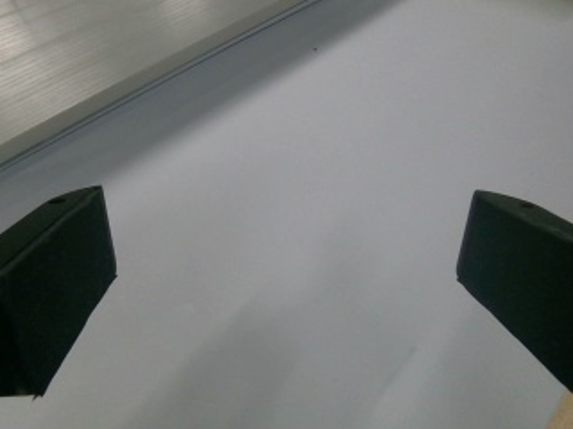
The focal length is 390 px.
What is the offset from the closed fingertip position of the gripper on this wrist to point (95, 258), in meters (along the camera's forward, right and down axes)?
(-0.024, -0.047, 0.008)

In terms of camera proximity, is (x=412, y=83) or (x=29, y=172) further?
(x=412, y=83)

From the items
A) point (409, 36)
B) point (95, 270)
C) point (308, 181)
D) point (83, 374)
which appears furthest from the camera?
point (409, 36)

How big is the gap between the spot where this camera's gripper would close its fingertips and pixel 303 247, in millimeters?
58

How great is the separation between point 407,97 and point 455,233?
96 mm

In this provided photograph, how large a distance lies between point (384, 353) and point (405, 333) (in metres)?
0.012

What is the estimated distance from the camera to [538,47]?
27.4 centimetres

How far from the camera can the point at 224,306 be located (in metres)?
0.151

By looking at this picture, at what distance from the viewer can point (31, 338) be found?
0.216 ft

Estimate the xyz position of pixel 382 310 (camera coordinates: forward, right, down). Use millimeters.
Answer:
(154, 37, 37)

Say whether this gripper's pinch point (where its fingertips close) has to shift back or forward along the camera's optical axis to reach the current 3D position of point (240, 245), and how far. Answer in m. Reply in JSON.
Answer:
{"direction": "forward", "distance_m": 0.056}

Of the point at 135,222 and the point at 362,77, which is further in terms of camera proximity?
the point at 362,77

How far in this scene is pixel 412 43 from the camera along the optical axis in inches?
10.59

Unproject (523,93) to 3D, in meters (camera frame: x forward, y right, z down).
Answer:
(0.242, 0.142, -0.072)

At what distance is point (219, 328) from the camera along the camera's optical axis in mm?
146

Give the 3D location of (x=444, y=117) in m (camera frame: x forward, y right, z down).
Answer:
(0.226, 0.089, -0.055)

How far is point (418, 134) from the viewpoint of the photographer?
0.215 meters

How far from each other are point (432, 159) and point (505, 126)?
5.5 centimetres

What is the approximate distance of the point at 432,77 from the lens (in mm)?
247

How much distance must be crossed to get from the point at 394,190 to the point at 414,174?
16mm

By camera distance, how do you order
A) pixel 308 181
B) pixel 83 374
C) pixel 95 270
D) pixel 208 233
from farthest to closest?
pixel 308 181 > pixel 208 233 > pixel 83 374 > pixel 95 270

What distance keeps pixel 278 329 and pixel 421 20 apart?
0.253 metres

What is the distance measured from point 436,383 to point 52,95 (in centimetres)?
22.4

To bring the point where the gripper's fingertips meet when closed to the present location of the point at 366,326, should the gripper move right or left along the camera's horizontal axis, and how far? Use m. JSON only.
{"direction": "right", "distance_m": 0.028}

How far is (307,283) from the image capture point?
15.9 cm

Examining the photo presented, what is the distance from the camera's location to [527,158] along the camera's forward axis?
0.210 meters

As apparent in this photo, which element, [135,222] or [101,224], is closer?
[101,224]
